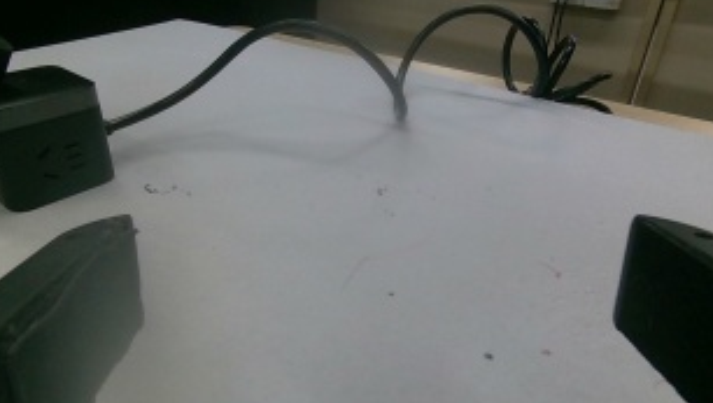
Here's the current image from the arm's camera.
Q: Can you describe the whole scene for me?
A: A pale tabletop with a few dark specks and marks stretches out in front of an open gripper, whose two dark jaws show at the left and right edges. A dark power socket sits on the left, and its cable arches across the table to a bundled section at the far edge. Behind the table there is a dark area on the left and a beige surface on the right.
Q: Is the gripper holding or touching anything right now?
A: No, the gripper's jaws are open with nothing between them.
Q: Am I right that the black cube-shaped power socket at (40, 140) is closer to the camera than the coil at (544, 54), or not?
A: yes
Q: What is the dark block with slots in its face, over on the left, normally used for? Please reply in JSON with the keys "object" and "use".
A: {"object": "power socket", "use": "supplying electricity to devices plugged into it"}
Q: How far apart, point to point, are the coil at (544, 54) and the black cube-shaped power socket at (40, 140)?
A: 38.4 centimetres
